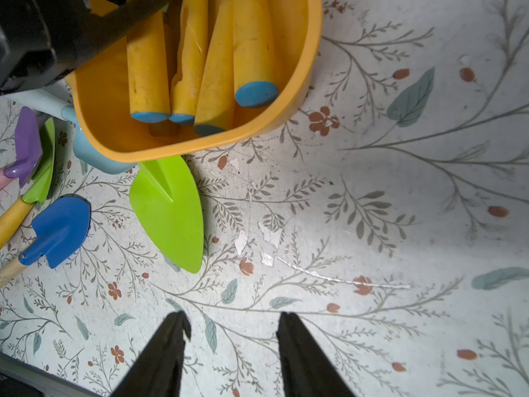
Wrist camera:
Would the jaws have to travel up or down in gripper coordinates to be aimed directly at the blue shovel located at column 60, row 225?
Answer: down
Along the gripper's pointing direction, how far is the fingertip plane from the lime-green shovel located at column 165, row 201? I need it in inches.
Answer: 5.2 inches
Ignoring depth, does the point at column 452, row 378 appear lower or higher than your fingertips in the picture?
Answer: lower
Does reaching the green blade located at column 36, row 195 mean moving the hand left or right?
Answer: left
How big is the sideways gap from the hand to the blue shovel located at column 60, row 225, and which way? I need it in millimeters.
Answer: 201 millimeters left
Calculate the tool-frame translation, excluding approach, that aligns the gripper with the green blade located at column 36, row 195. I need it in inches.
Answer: 9.4 inches left and 2.1 inches down
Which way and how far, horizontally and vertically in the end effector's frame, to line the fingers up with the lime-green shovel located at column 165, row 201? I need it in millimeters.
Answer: 64 millimeters left and 25 millimeters down
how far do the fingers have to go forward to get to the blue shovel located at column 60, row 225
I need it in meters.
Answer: 0.170 meters
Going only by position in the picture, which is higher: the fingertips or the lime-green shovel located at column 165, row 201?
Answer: the lime-green shovel located at column 165, row 201
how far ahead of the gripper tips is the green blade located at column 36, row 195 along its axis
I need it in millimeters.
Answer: 194 millimeters
